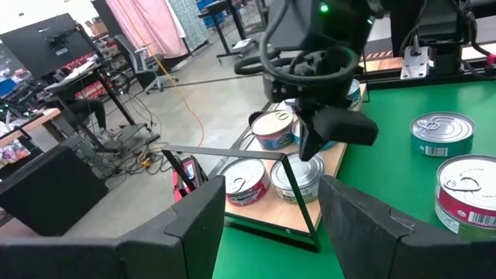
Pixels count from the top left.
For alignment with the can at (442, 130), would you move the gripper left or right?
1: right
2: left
1
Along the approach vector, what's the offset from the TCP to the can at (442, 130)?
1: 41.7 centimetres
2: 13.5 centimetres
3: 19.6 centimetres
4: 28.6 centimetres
4
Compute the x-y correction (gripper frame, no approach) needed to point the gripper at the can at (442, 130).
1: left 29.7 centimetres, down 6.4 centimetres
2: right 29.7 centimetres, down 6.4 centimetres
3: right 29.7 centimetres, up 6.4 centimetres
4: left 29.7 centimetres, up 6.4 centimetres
2
